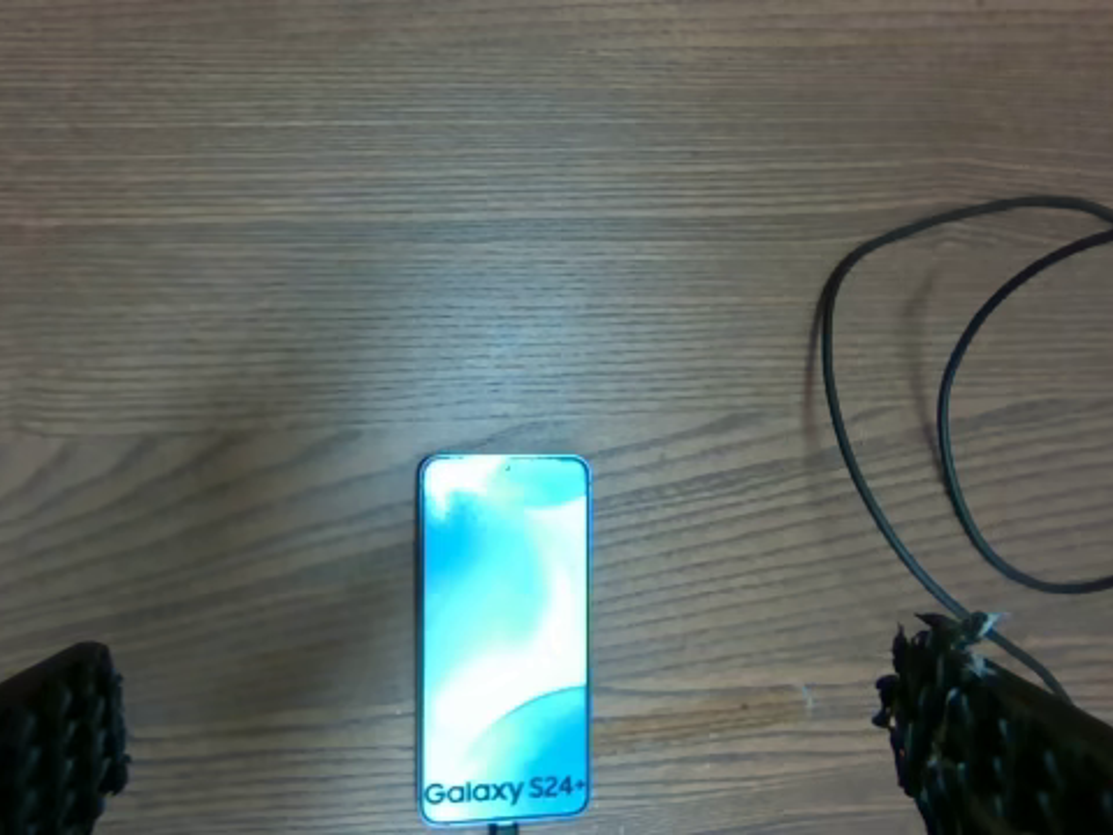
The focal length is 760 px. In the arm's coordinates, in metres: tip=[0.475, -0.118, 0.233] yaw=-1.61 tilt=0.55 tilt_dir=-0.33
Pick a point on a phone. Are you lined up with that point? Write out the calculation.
Phone: pixel (504, 502)
Where the gripper would land: (389, 530)
Gap right in the picture ≈ 0.048 m
Gap up in the picture ≈ 0.014 m
Picture right, in the arm's axes = (cos(yaw), sin(yaw)) = (cos(-1.61), sin(-1.61)) = (-0.039, -0.999)
Picture up, in the arm's axes = (-sin(yaw), cos(yaw)) = (0.999, -0.039)
Move = gap right * picture right + gap up * picture up = 0.048 * (-0.039, -0.999) + 0.014 * (0.999, -0.039) = (0.012, -0.048) m
Target = tip + move = (0.475, -0.118) + (0.012, -0.048) = (0.487, -0.166) m
Distance to move = sqrt(0.012^2 + (-0.048)^2) = 0.049 m
Lined up (within 0.02 m)? 0.049 >= 0.02, so no
